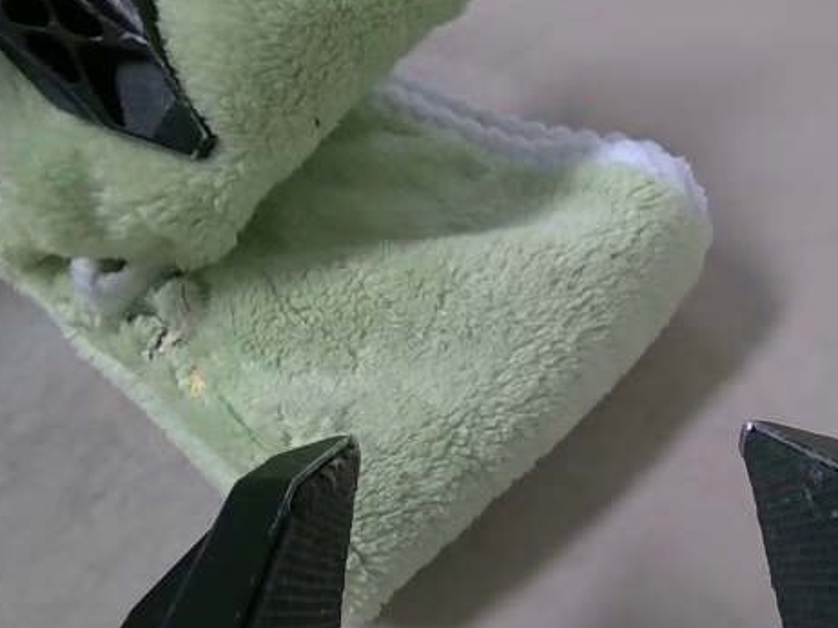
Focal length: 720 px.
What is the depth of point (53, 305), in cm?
17.3
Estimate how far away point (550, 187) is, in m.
0.165
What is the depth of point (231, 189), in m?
0.144
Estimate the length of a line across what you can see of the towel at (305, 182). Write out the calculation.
Actual size ≈ 9.9 cm
Endpoints: (166, 46), (562, 435)
Size in the image = √((562 - 166)² + (435 - 46)²) = 555 px
